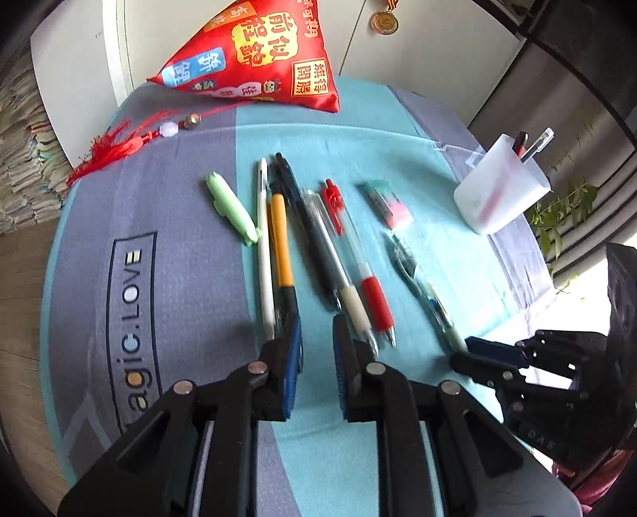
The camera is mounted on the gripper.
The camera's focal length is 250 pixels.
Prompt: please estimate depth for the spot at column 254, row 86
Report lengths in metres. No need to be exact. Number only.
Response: 0.19

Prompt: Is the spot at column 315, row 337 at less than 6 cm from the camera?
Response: No

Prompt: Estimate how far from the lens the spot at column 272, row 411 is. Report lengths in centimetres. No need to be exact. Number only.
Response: 6

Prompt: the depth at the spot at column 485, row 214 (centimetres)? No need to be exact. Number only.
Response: 21

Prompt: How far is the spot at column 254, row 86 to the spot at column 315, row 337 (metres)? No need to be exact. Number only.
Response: 0.24

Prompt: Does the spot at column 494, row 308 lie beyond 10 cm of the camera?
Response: Yes

